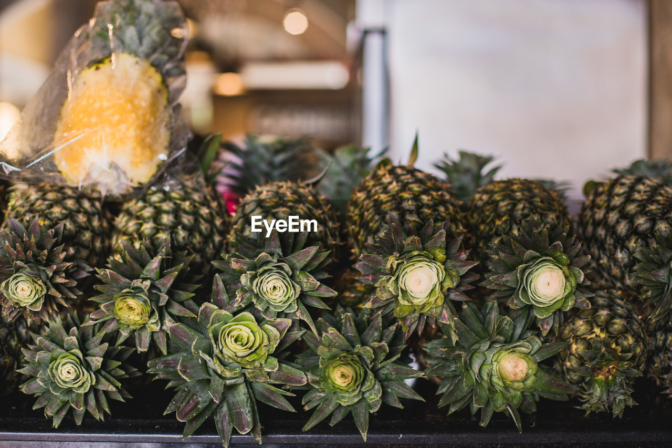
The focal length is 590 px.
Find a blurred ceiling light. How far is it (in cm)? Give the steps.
Position in the image: (295, 75)
Opposite edges: (242, 75), (349, 75)
Size in the image = 349 - 242 = 107 px
Actual size ~ 68.3 cm
Depth = focal length * actual size / size in the image = 590 * 68.3 / 107 = 376.6 cm
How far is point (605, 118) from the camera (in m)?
1.50
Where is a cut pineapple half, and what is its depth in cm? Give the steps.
Position in the image: (114, 124)
Opposite edges: (88, 184), (138, 59)
Size in the image = sqrt((138 - 88)**2 + (184 - 59)**2) = 135 px
Actual size ~ 16.5 cm
Depth = focal length * actual size / size in the image = 590 * 16.5 / 135 = 72.1 cm
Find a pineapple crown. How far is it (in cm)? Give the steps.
Position in the image: (493, 364)
Opposite edges: (429, 342), (570, 392)
Size in the image = sqrt((570 - 429)**2 + (392 - 342)**2) = 150 px
Actual size ~ 15.7 cm
Depth = focal length * actual size / size in the image = 590 * 15.7 / 150 = 61.8 cm
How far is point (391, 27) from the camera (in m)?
1.53
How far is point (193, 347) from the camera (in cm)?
60.9
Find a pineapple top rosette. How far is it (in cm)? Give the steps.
Position in the image: (417, 273)
Opposite edges: (360, 260), (472, 287)
Size in the image = sqrt((472 - 360)**2 + (287 - 260)**2) = 115 px
Actual size ~ 11.9 cm
Depth = focal length * actual size / size in the image = 590 * 11.9 / 115 = 61.1 cm
